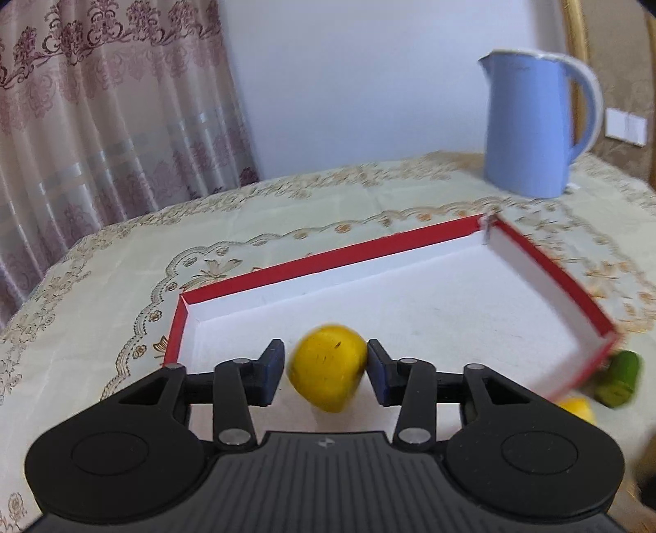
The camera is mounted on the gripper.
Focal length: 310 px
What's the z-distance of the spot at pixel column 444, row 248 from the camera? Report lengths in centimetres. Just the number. 28.8
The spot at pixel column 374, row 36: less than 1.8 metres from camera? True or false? True
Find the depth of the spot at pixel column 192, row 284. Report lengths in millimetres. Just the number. 329
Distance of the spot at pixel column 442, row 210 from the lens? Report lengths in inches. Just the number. 14.8
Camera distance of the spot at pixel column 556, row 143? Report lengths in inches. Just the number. 13.1
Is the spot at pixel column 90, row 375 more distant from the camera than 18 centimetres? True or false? True
